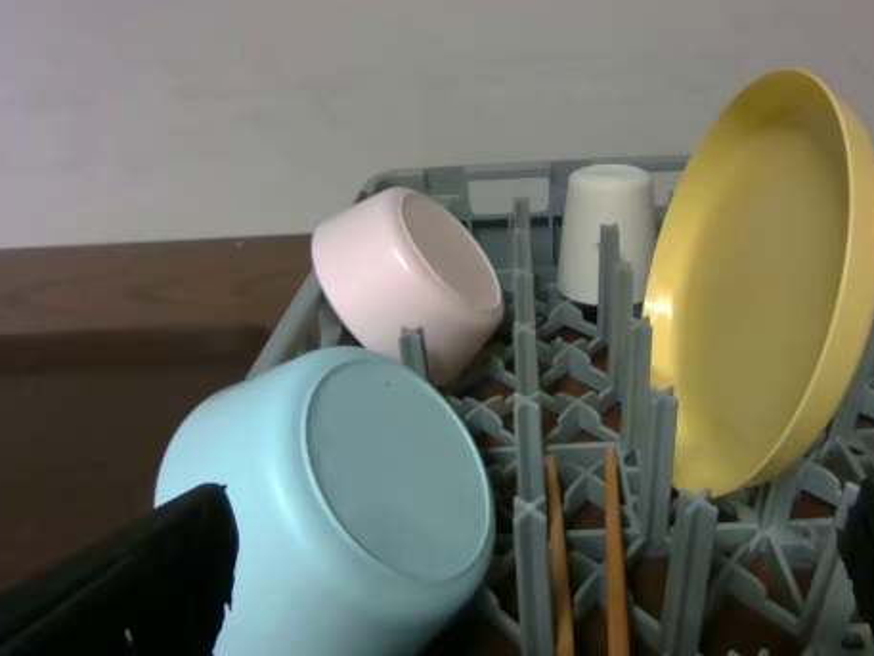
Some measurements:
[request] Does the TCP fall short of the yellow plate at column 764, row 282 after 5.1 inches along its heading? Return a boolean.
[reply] true
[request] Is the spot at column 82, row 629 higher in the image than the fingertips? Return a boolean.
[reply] False.
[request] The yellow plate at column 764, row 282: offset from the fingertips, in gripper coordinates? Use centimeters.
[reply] Go 10.9 centimeters right, 3.8 centimeters down and 20.0 centimeters forward.
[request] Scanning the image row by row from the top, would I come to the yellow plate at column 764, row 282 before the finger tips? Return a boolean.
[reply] True.
